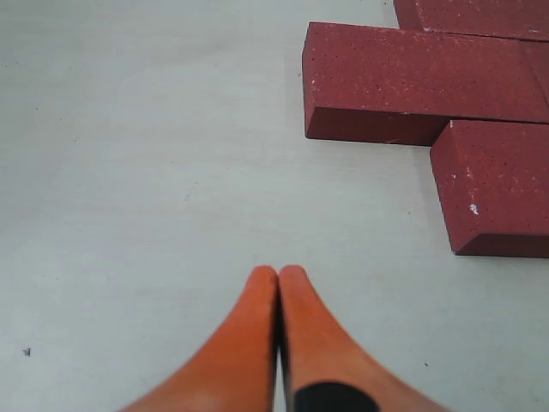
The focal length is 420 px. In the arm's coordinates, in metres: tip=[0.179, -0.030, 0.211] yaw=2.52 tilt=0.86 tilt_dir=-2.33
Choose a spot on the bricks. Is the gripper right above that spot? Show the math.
Bricks: pixel (412, 77)
Going straight down, the gripper lands at: (228, 369)
Error right in the image ≈ 0.166 m
Error up in the image ≈ 0.268 m
Image right, in the arm's axes = (cos(yaw), sin(yaw)) = (cos(2.52), sin(2.52)) = (-0.813, 0.582)
Image up, in the arm's axes = (-sin(yaw), cos(yaw)) = (-0.582, -0.813)
Move = error right × image right + error up × image up = 0.166 × (-0.813, 0.582) + 0.268 × (-0.582, -0.813) = (-0.291, -0.121) m
Goal = tip + move = (0.179, -0.030) + (-0.291, -0.121) = (-0.112, -0.151) m
Distance to move = √((-0.291)² + (-0.121)²) = 0.315 m
Lined up (within 0.02 m)? 0.315 ≥ 0.02, so no
